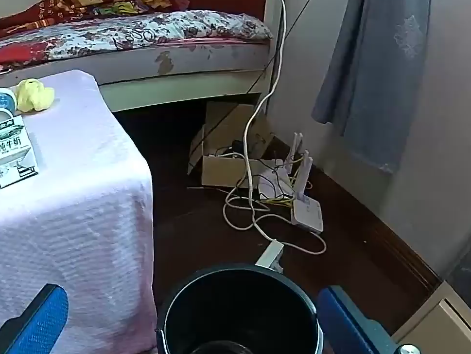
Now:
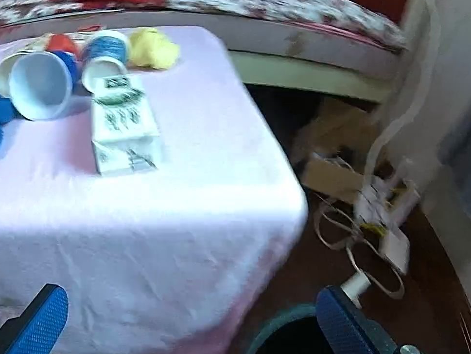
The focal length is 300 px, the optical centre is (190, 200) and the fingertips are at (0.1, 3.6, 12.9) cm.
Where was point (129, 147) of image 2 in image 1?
[17, 162]
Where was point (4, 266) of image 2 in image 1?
out of view
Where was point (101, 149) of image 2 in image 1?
out of view
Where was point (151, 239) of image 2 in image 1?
[43, 223]
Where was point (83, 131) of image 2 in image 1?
out of view
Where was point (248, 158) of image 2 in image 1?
[104, 150]
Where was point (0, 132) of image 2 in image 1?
out of view
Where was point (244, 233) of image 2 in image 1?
[111, 204]
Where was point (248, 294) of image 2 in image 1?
[148, 268]
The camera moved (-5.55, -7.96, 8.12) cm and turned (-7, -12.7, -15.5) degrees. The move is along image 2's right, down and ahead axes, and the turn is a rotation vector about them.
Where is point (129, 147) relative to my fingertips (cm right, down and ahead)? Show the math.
In image 1: (17, 162)
Lens distortion: too large to triangulate
Estimated depth ≈ 23.8 cm
Right of the camera ≈ -5.0 cm
Down from the camera ≈ -4.4 cm
From the fingertips = (right, down, depth) - fingertips = (-5.0, -4.4, 23.8) - (0.1, 3.6, 12.9) = (-5.1, -8.0, 10.9) cm
Between the fingers? no
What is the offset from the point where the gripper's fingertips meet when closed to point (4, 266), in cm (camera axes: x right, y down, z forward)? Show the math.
In image 1: out of view, so can't triangulate
Estimated depth ≈ 25.5 cm
Right of the camera ≈ -18.8 cm
Down from the camera ≈ 6.6 cm
From the fingertips = (right, down, depth) - fingertips = (-18.8, 6.6, 25.5) - (0.1, 3.6, 12.9) = (-18.9, 3.0, 12.6) cm
Between the fingers? no
